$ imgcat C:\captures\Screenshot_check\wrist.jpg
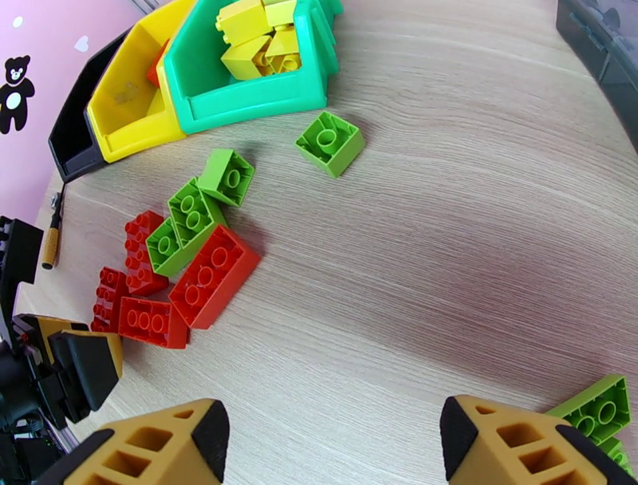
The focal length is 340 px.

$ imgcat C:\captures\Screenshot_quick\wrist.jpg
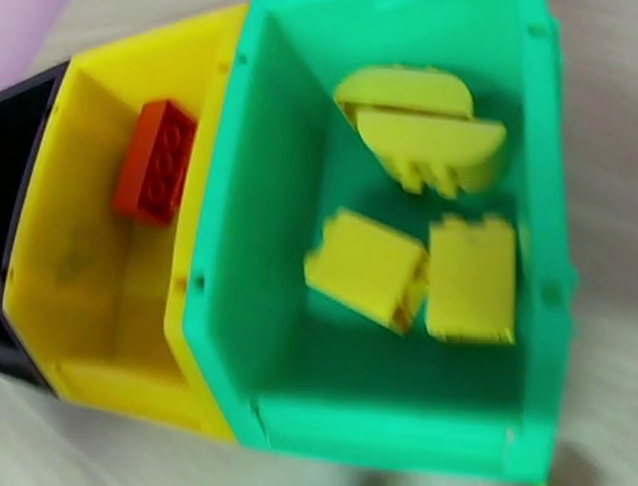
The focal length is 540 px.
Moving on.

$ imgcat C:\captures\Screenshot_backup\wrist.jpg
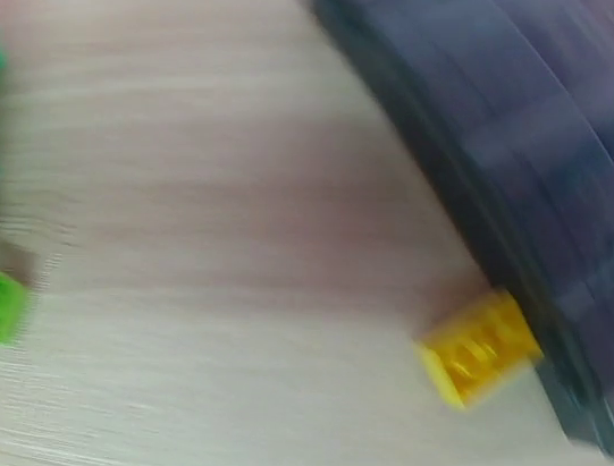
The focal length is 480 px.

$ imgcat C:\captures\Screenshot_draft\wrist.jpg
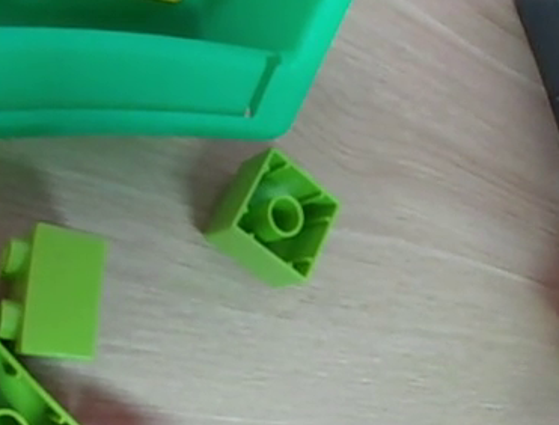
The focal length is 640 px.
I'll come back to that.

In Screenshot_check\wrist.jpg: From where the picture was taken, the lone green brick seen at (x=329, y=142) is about 21.1 cm away.
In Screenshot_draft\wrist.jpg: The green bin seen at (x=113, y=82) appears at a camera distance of 15.6 cm.
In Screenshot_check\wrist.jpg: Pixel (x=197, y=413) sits 7.7 cm from the camera.
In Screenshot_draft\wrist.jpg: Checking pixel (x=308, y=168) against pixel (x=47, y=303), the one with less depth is pixel (x=47, y=303).
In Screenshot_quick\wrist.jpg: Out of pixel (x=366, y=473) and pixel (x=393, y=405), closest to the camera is pixel (x=393, y=405).
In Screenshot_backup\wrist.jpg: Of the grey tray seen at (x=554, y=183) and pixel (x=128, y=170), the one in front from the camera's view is the grey tray seen at (x=554, y=183).
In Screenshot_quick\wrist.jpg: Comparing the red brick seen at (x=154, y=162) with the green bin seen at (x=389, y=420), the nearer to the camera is the green bin.
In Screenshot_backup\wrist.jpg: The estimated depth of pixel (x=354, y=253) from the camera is 22.6 cm.
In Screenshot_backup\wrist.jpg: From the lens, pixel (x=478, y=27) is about 19.8 cm away.
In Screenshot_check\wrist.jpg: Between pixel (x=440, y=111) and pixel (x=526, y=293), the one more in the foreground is pixel (x=526, y=293).
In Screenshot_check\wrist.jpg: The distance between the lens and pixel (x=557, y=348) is 14.8 cm.
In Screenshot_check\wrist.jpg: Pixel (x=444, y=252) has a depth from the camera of 18.4 cm.
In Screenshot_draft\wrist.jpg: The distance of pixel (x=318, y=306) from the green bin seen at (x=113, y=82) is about 11.4 cm.
